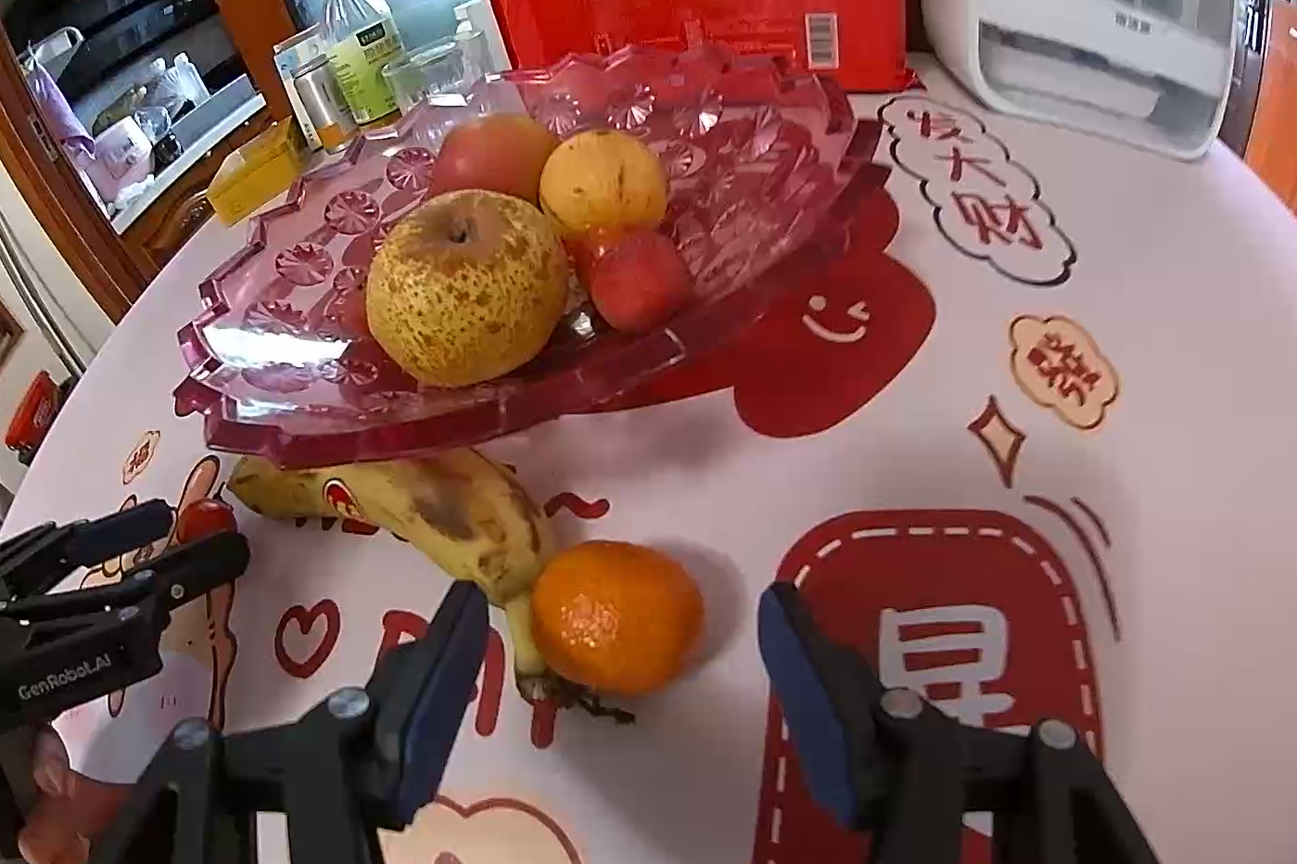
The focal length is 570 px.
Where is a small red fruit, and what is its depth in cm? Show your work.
Position in the image: (638, 281)
Edge pixels: (598, 309), (680, 257)
Size in pixels = √((680 - 598)² + (309 - 257)²) = 97 px
True size ≈ 3.2 cm
Depth = focal length × true size / size in pixels = 570 × 3.2 / 97 = 18.8 cm
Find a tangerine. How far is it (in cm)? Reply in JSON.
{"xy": [617, 611], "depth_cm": 11.6}
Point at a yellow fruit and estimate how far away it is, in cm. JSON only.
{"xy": [468, 281], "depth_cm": 16.1}
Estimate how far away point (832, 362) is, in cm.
18.6
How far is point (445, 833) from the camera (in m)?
0.120
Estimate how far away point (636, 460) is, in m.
0.179
